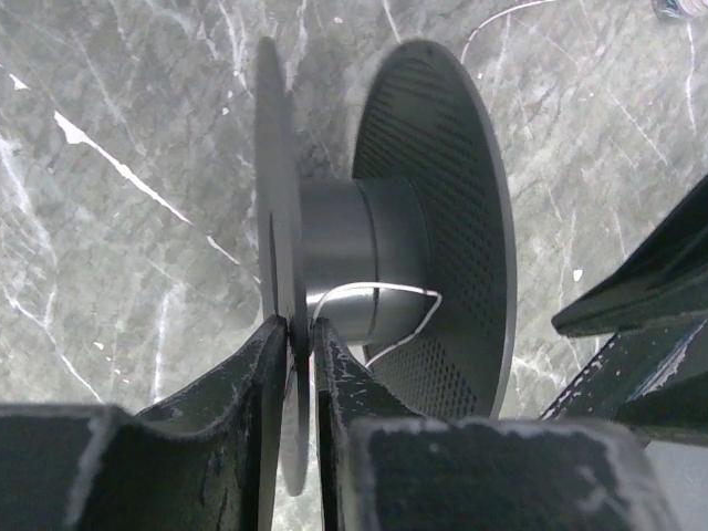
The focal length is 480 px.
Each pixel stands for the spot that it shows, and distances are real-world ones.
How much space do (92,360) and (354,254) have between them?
0.713 ft

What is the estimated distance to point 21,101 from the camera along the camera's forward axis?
0.857 feet

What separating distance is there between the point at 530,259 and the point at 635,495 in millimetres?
379

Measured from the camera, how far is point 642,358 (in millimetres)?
447

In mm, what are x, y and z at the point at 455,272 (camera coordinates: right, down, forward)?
(38, 3, 183)

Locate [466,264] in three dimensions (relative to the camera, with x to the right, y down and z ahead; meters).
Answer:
(0.040, 0.000, 0.175)

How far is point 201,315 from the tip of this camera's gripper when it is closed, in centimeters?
19.3

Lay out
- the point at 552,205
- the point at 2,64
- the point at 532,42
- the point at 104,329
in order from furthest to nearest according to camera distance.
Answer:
the point at 552,205 → the point at 532,42 → the point at 104,329 → the point at 2,64

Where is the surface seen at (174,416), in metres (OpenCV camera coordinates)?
(-0.028, 0.023, 0.072)

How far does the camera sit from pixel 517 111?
35.9cm

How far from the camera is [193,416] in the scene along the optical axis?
0.07m

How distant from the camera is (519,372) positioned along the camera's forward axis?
1.353 feet

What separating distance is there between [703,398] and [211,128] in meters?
0.28

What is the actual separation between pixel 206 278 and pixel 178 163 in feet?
0.25

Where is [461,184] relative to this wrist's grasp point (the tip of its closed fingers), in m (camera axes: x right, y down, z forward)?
(0.055, -0.048, 0.027)

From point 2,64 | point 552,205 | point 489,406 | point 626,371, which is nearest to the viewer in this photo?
point 489,406

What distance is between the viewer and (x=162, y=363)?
12.55 inches

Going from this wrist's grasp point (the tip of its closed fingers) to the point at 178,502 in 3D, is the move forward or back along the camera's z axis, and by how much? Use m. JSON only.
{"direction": "back", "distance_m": 0.100}

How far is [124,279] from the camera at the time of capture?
0.30 metres

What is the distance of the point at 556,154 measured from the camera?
37.7cm

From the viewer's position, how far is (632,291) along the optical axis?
0.533 feet

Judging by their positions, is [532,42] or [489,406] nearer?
[489,406]

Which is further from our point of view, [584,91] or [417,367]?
[584,91]

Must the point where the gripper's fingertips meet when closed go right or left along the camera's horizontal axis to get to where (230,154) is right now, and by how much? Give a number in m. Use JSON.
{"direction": "left", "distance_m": 0.063}

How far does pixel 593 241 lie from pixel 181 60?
34.1cm

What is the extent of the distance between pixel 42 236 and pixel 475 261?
25.9 cm

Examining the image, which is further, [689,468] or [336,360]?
[689,468]
